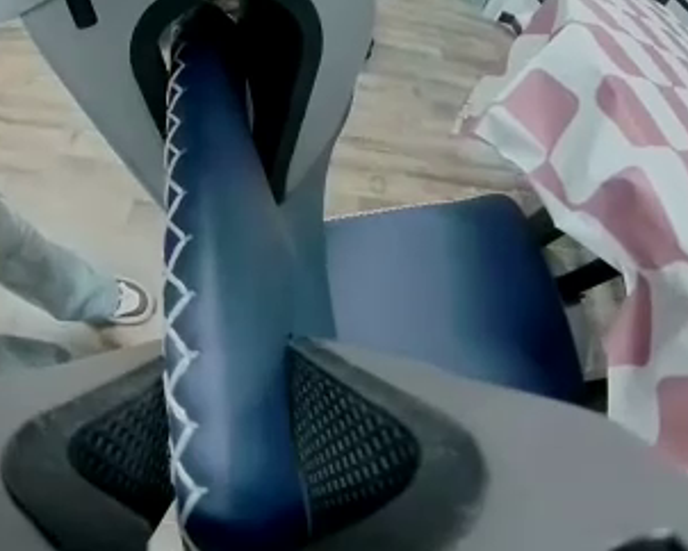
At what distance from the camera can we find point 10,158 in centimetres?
71.3

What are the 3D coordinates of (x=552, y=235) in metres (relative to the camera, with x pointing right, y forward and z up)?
(0.438, 0.706, 0.061)

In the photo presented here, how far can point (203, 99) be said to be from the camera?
80mm

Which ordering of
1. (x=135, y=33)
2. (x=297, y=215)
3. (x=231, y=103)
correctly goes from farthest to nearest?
(x=297, y=215), (x=231, y=103), (x=135, y=33)

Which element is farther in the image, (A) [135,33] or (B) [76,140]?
(B) [76,140]

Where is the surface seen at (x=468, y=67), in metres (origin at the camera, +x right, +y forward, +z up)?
(0.638, 1.429, 0.927)

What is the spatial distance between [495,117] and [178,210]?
15.60 inches

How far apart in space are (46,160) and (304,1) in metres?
1.15

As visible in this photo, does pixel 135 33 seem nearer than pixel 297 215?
Yes

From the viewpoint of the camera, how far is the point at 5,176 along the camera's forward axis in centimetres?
70.1

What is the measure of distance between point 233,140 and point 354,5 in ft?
0.18

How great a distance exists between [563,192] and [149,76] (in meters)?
0.34

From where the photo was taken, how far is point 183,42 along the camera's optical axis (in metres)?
0.08

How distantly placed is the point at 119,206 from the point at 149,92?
938mm

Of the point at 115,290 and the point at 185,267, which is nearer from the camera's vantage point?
the point at 185,267

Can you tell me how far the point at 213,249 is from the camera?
9.0 centimetres

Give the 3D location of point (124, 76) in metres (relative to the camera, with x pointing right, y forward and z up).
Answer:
(-0.057, 0.067, 0.050)

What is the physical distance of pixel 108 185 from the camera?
814mm

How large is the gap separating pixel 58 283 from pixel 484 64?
188.7 cm

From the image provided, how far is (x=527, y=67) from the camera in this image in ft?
1.12

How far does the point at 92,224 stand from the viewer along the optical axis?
0.78 metres

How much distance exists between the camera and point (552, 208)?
304 mm

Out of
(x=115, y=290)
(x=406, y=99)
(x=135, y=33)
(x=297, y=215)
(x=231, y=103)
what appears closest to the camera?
(x=135, y=33)
